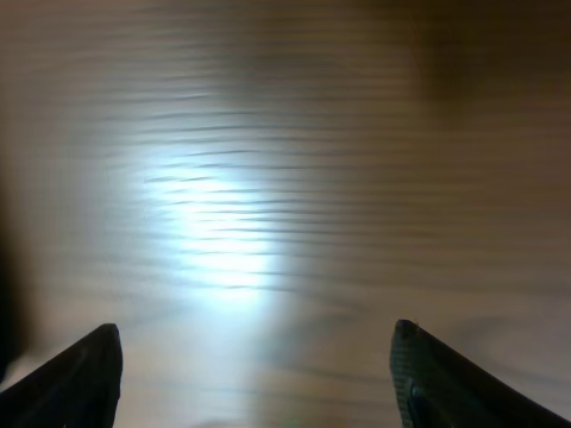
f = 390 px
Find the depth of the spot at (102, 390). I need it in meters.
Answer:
I'd estimate 0.082 meters.
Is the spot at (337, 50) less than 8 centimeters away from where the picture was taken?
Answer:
No.
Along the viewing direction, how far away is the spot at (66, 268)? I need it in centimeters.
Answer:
I'd estimate 17.6 centimeters.
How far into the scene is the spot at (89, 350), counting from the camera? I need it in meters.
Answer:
Roughly 0.076 meters.
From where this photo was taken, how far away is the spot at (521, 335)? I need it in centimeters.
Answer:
That's 20.6 centimeters.
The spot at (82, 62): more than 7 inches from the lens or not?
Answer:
No.
